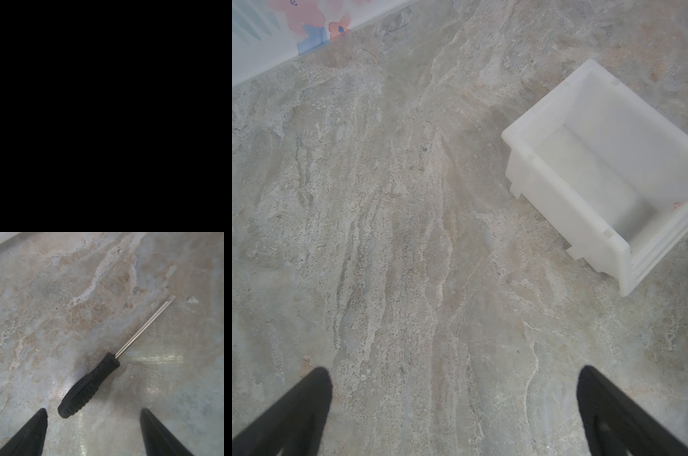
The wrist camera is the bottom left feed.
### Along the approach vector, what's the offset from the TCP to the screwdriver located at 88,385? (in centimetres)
2.5 centimetres.

